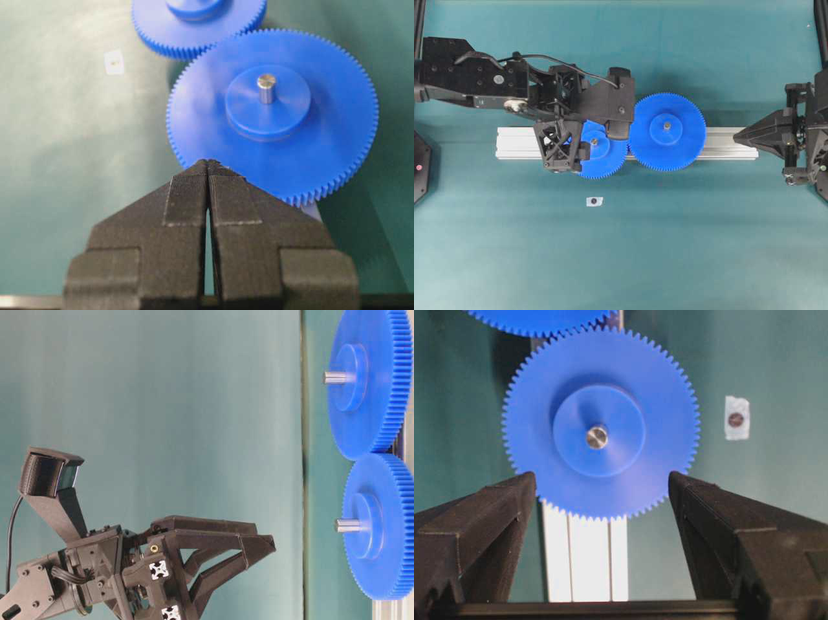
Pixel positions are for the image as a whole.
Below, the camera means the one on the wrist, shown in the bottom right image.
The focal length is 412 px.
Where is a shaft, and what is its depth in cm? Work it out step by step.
Location: (597, 436)
Edges: (594, 426), (599, 448)
Size in the image = √((599 - 594)² + (448 - 426)²) = 23 px
Real size ≈ 1.3 cm
Depth = focal length · real size / size in the image = 412 · 1.3 / 23 = 23.3 cm
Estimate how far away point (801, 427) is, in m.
0.303
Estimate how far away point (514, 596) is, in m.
0.341
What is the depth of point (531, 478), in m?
0.158
